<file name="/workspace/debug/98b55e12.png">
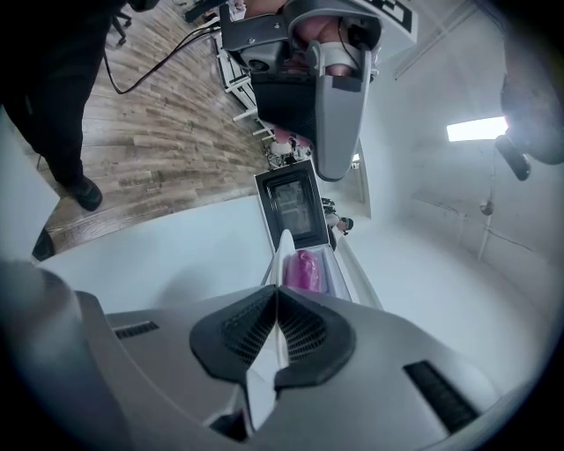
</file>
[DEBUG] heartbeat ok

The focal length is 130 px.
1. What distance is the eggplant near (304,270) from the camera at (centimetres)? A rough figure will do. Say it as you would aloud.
Fourteen centimetres.
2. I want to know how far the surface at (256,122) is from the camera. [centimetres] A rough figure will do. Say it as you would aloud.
Three hundred fifty-seven centimetres.
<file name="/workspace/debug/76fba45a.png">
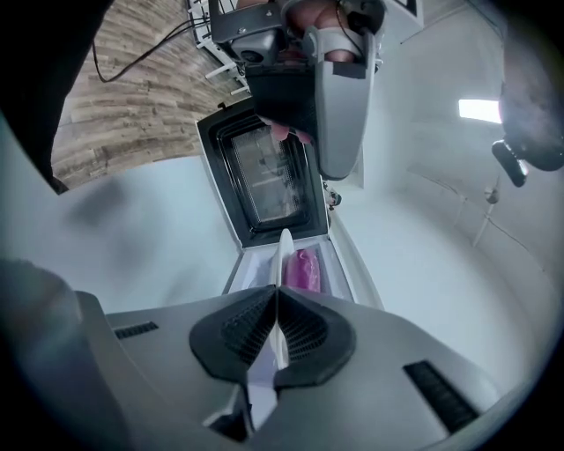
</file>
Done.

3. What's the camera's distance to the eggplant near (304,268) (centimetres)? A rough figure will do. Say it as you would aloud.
Fifteen centimetres.
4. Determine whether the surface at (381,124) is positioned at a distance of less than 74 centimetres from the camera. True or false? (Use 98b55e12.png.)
False.
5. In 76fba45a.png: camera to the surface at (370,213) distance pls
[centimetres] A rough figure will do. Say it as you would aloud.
One hundred eighty-four centimetres.
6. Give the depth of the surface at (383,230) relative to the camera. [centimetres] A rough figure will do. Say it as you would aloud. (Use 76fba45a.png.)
One hundred forty-eight centimetres.
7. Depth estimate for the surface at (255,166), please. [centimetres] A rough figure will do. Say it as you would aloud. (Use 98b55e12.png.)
Two hundred ninety-two centimetres.
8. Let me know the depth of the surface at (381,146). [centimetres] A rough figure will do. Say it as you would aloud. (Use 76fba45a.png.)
One hundred seventy-seven centimetres.
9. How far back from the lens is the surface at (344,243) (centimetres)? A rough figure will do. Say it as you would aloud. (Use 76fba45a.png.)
One hundred sixty-nine centimetres.
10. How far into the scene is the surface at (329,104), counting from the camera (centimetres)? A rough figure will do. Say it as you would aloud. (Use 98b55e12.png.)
Seven centimetres.
